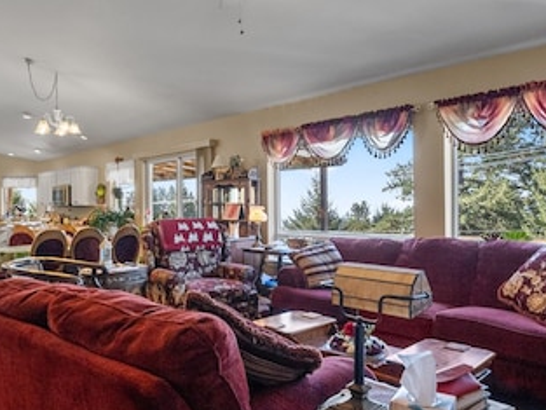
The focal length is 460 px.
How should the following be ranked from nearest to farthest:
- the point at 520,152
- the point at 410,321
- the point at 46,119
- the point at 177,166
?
the point at 410,321 → the point at 520,152 → the point at 46,119 → the point at 177,166

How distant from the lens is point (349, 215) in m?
5.39

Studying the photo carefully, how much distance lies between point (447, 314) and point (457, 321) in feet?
0.28

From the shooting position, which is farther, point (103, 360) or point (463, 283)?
point (463, 283)

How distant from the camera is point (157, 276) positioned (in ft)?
15.0

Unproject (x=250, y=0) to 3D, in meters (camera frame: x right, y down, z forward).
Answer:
(-0.21, -1.62, 3.62)

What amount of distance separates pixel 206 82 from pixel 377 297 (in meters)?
4.50

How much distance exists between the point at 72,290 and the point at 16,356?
0.32 metres

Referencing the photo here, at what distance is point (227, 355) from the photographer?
4.38 feet

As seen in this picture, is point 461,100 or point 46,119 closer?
point 461,100

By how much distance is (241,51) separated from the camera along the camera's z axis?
15.1 feet

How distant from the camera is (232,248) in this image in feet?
17.5

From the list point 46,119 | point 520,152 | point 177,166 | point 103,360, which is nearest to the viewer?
point 103,360

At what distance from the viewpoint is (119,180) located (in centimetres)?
878

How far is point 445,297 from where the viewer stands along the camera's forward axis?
3906mm

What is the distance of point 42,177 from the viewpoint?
35.3 ft

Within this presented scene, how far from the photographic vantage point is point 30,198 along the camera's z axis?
11230 millimetres

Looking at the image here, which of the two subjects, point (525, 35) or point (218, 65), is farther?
point (218, 65)

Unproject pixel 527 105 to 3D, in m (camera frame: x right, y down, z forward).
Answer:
(2.00, -0.80, 3.99)

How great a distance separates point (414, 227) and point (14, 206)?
10113 millimetres

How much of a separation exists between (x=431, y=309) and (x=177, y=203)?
5012 millimetres

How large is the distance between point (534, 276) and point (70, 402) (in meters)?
3.11

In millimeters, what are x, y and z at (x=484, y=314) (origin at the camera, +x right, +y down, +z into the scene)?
(1380, 740, 3299)
